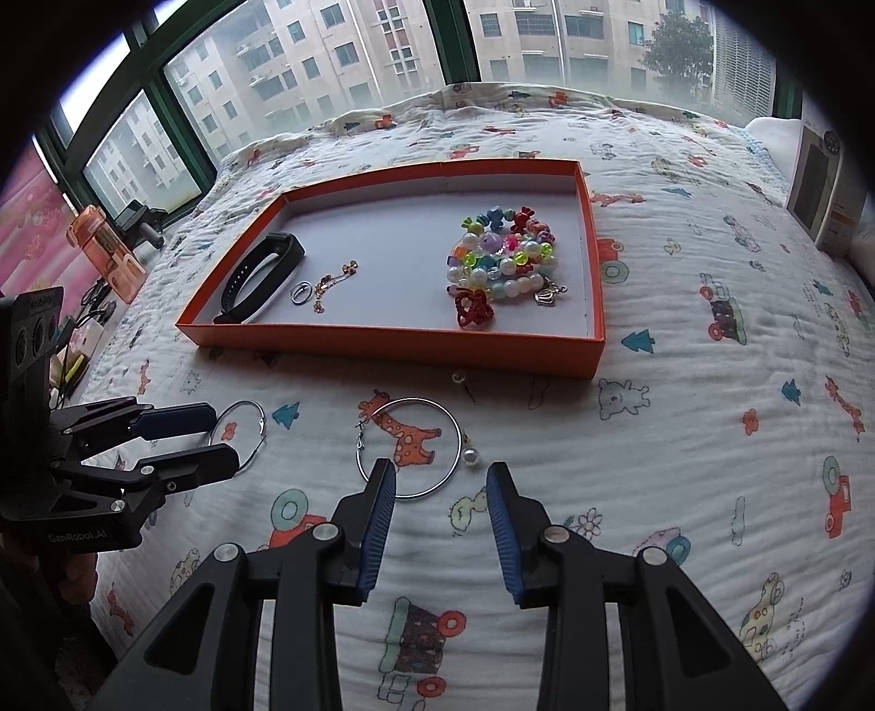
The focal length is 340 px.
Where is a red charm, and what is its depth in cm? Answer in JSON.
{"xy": [478, 312], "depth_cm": 16.8}
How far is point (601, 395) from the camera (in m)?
0.141
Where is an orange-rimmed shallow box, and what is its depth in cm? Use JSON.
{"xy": [396, 220], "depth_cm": 25.3}
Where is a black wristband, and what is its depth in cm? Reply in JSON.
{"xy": [278, 243], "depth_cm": 24.7}
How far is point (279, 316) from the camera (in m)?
0.221
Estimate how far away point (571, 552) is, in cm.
7.0
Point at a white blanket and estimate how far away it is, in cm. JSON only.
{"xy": [703, 490], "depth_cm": 10.5}
